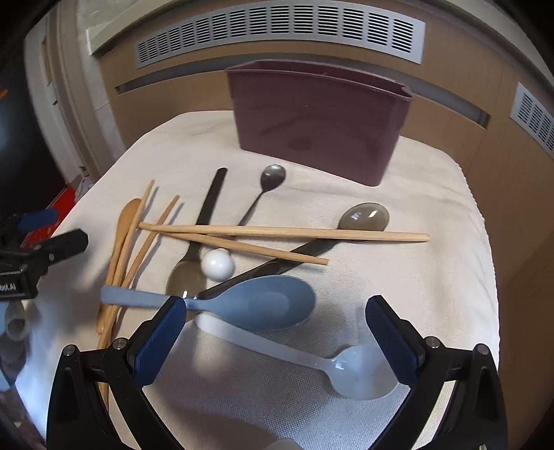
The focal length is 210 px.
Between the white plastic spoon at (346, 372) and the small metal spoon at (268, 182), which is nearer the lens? white plastic spoon
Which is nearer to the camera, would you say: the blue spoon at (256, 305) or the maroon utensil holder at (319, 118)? blue spoon
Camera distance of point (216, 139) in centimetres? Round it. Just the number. 26
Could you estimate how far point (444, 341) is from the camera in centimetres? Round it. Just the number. 11
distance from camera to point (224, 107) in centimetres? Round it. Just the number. 36
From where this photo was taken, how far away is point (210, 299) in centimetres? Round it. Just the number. 13
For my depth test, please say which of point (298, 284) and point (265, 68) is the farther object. point (265, 68)
